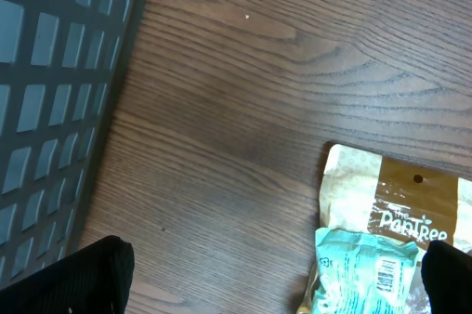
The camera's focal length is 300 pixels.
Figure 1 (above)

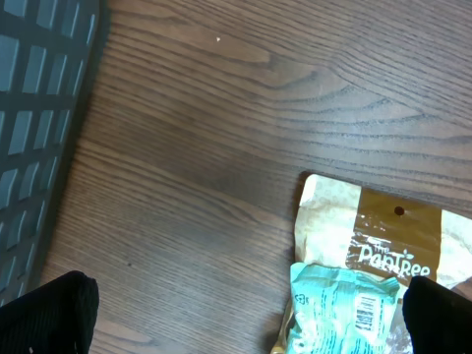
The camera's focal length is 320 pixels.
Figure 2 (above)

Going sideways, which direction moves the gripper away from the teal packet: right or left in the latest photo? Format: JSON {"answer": "left"}
